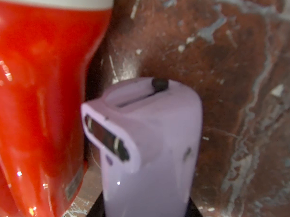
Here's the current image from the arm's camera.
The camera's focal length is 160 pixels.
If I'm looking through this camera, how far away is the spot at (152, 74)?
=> 0.070 m
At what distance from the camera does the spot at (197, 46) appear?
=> 0.061 m
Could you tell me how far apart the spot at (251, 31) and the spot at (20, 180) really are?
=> 0.105 m
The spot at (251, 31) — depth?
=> 0.054 m
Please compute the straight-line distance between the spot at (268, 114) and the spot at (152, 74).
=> 0.049 m
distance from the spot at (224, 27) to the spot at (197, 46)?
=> 0.010 m
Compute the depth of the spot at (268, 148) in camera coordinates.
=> 0.071 m
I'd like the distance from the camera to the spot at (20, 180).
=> 0.068 m
